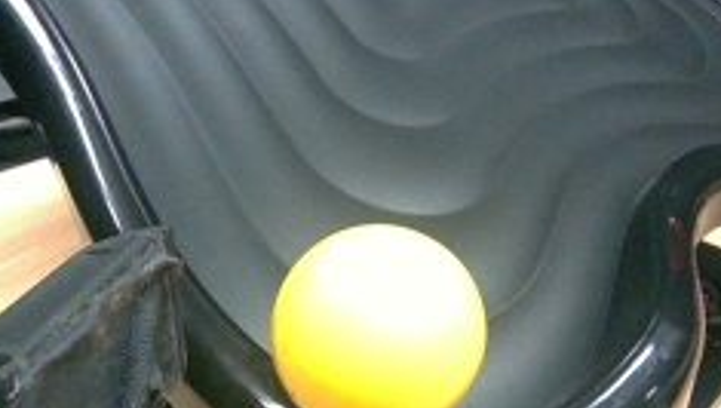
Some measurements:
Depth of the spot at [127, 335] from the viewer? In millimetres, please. Approx. 83 mm.
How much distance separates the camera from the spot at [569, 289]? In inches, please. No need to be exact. Approx. 6 in.
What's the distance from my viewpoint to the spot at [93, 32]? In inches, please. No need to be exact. Approx. 7 in.
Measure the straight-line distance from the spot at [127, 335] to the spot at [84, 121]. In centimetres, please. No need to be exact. Approx. 7 cm.
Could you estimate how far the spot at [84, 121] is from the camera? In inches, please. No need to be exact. Approx. 6 in.
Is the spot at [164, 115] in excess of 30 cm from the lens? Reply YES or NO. NO.
